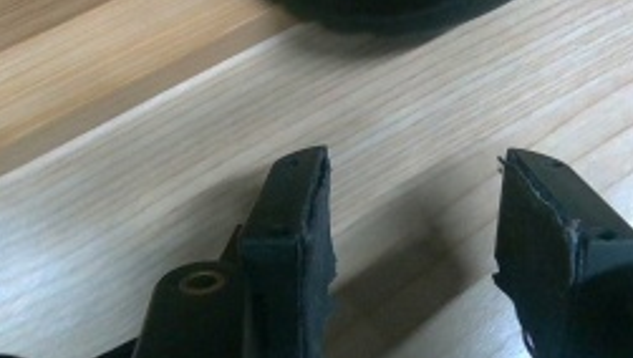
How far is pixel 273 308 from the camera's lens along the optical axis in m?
0.074

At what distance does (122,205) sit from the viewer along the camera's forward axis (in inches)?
4.84

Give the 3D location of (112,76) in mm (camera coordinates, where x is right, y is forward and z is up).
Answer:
(-43, 120, 22)

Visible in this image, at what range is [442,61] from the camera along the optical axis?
12.8 centimetres

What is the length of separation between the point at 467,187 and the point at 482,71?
2.9 centimetres

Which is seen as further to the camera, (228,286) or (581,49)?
(581,49)

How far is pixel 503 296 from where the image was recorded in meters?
0.114

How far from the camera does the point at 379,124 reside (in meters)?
0.125

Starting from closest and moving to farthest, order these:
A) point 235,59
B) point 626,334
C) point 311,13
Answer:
point 626,334
point 311,13
point 235,59

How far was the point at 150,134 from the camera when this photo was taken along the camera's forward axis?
4.99 inches

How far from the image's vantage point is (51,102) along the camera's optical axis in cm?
11.9

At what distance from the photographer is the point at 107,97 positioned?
0.120 metres

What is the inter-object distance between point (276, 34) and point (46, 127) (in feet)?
0.176

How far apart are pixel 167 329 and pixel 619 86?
115 millimetres

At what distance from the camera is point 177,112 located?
128mm

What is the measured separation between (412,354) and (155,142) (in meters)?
0.073

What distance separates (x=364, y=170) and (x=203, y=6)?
1.99 inches

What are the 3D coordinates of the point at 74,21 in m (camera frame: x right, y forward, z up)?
(-0.052, 0.123, 0.034)

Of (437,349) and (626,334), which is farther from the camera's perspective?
(437,349)

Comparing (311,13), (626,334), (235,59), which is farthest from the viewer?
(235,59)

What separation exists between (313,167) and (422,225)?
3.9 centimetres

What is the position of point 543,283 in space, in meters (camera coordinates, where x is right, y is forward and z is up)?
(0.033, 0.077, -0.015)

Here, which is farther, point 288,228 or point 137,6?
point 137,6
